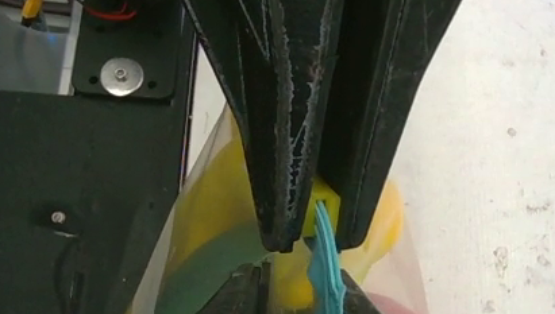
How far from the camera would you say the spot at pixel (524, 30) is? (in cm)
47.3 centimeters
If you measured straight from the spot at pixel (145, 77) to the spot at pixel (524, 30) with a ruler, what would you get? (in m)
0.300 meters
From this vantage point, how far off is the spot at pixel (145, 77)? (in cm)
42.3 centimeters
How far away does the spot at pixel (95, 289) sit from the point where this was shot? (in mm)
376 millimeters
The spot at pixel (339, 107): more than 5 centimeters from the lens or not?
Yep
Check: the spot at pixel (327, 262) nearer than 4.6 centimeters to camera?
Nope
